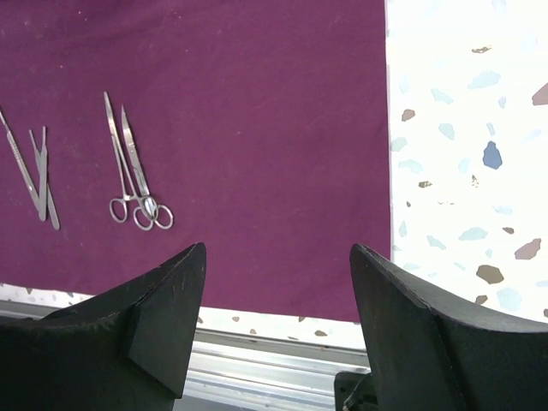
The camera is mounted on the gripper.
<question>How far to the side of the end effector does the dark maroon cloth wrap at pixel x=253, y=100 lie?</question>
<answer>2.2 centimetres to the left</answer>
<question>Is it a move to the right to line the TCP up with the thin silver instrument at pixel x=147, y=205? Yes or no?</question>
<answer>no</answer>
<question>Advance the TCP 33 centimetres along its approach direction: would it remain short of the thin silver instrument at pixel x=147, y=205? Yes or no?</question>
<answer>no</answer>
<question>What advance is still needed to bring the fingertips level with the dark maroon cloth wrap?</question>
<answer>18.0 centimetres</answer>
